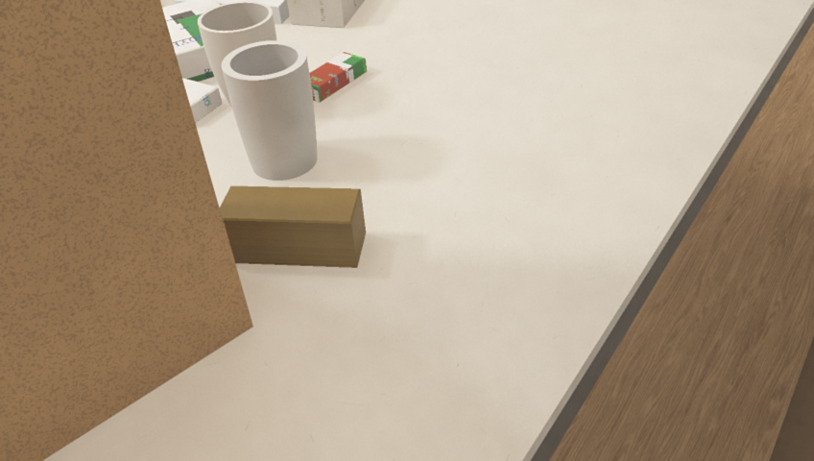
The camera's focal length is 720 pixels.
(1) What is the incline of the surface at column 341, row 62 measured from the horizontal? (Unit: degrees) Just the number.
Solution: 0
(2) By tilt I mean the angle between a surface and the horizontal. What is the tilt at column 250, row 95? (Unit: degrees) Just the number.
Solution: 89
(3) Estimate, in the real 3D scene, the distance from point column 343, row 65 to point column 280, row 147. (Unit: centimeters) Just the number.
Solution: 12.0
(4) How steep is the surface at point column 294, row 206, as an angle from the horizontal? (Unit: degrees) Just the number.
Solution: 0
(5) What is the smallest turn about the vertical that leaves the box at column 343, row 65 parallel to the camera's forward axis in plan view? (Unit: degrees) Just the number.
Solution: 40
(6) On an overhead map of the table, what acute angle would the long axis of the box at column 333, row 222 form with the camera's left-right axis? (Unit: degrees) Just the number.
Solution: 7
